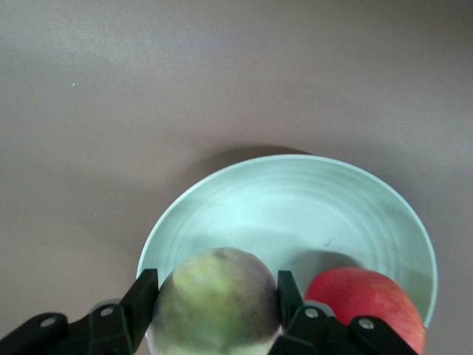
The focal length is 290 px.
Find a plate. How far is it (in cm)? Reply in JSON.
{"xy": [309, 214], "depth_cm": 22.2}
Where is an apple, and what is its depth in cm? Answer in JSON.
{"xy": [355, 291], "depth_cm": 18.8}
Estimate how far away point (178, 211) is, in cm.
20.4
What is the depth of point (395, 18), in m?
0.19
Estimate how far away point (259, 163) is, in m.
0.20
